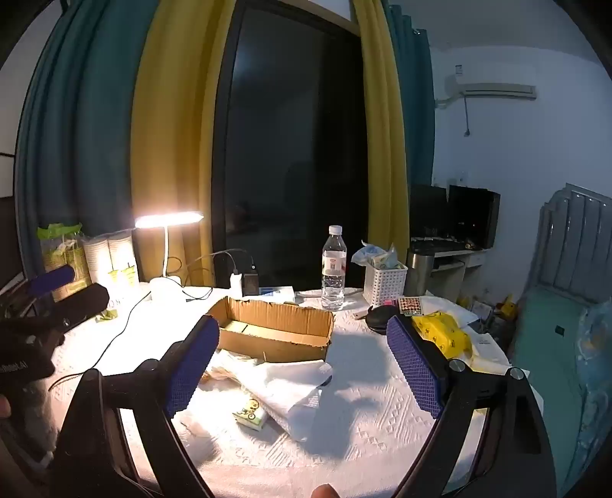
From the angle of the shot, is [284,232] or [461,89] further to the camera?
[461,89]

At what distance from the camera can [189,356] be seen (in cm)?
8.0

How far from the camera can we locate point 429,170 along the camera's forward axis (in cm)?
150.6

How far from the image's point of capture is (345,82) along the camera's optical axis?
1055mm

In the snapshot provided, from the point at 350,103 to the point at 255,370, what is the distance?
130.5 cm

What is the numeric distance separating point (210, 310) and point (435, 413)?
0.489 m

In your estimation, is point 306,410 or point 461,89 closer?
point 306,410

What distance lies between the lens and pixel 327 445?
0.794 ft

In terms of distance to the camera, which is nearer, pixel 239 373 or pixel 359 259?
pixel 239 373

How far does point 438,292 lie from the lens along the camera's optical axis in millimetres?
1577

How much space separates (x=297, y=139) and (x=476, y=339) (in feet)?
3.456

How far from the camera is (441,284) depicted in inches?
61.10

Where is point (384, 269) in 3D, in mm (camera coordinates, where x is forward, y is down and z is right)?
(606, 51, 219)

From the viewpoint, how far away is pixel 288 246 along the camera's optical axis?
1.146 metres

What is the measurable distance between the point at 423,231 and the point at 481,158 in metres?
0.970

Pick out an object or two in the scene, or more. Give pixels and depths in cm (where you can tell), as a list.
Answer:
- lit desk lamp [168, 220]: 43.5 cm
- cartoon [251, 412]: 27.4 cm
- yellow packet [443, 331]: 41.5 cm
- open cardboard box [274, 330]: 52.3 cm
- water bottle [333, 268]
- white basket [384, 284]: 60.6 cm

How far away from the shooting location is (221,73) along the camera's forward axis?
2.331 ft

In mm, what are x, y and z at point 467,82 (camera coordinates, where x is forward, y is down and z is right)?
(1327, -1528, 1506)
